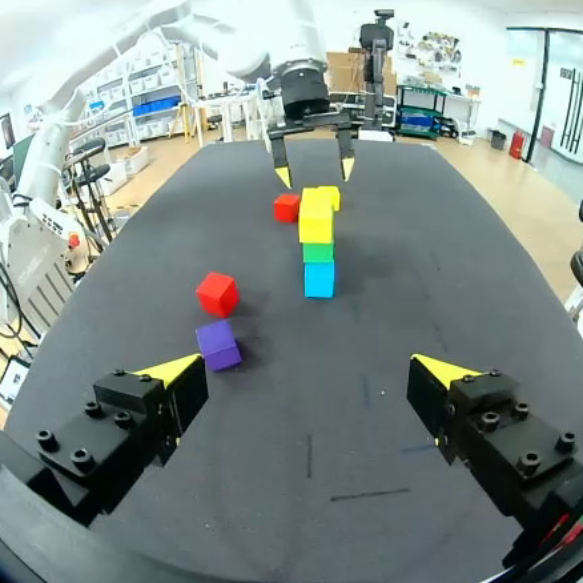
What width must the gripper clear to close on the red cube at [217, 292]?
Approximately 4.3 cm.
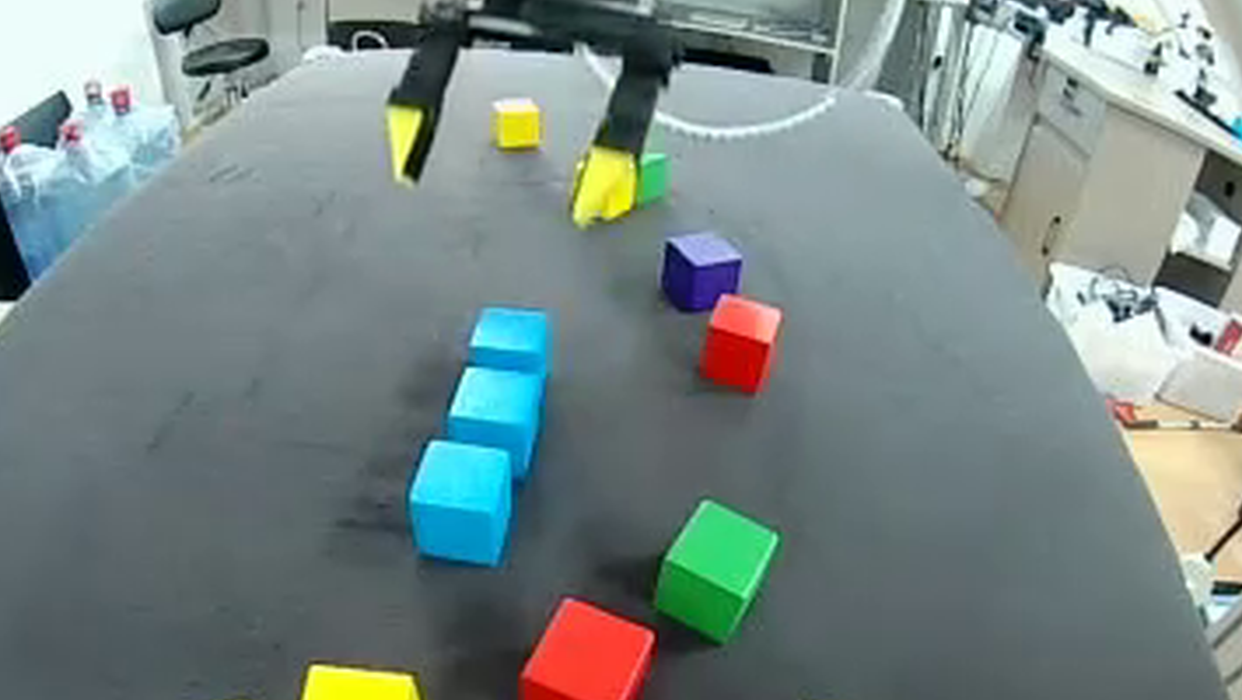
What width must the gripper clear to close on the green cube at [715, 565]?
Approximately 3.3 cm.
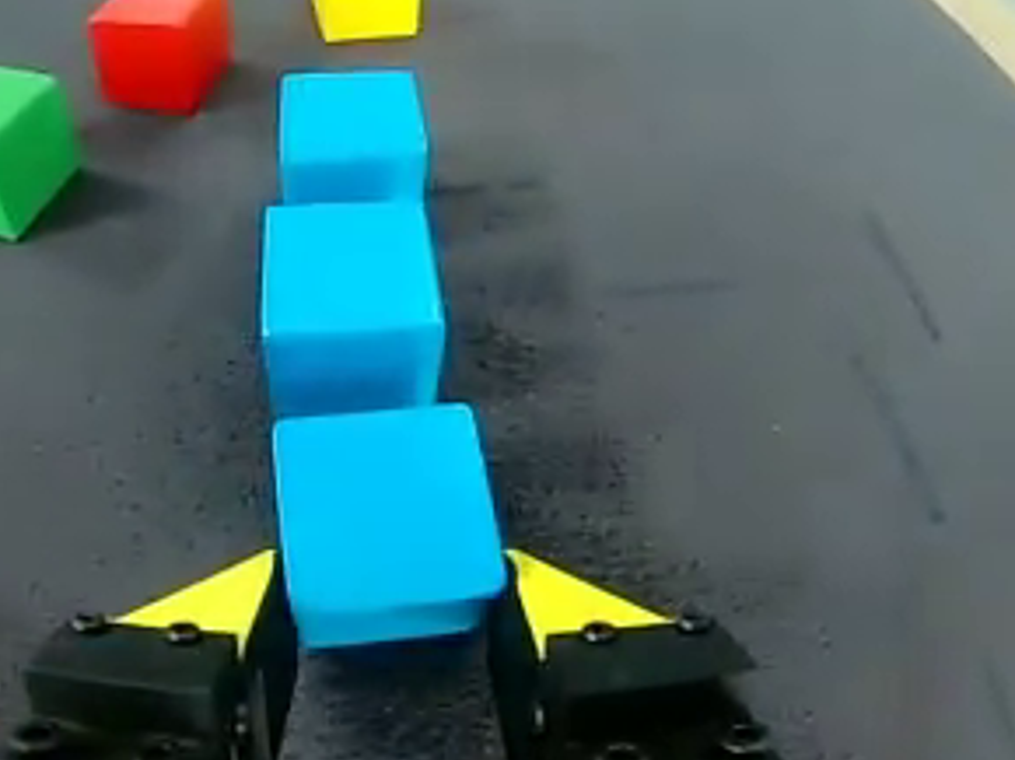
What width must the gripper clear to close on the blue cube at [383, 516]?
Approximately 2.9 cm.
